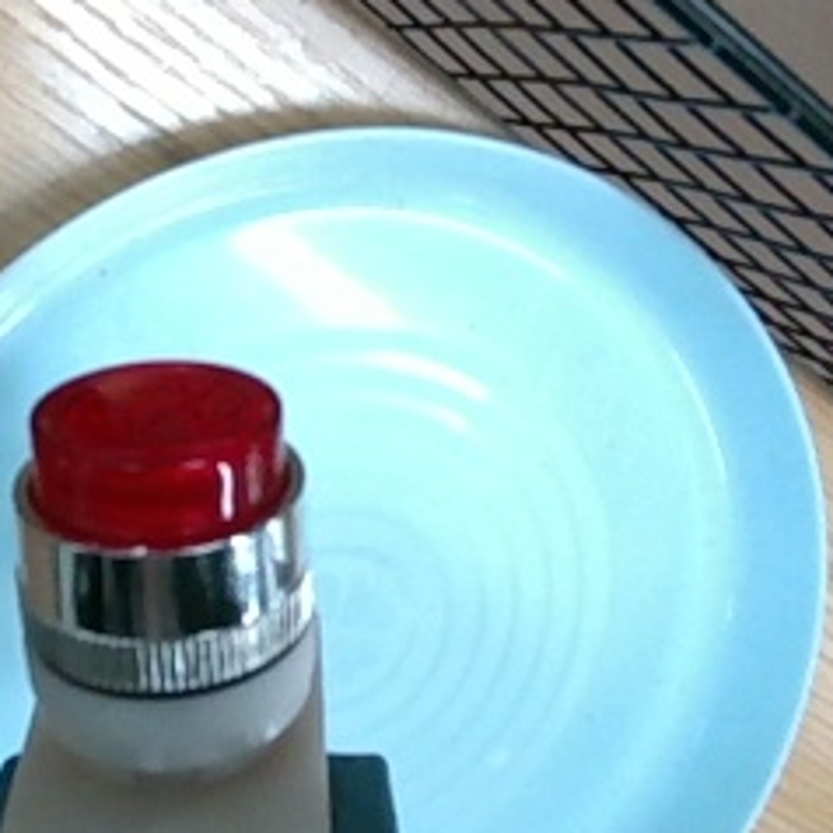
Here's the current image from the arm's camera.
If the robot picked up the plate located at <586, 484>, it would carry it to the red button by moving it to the left in the frame.
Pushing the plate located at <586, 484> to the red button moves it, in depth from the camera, closer
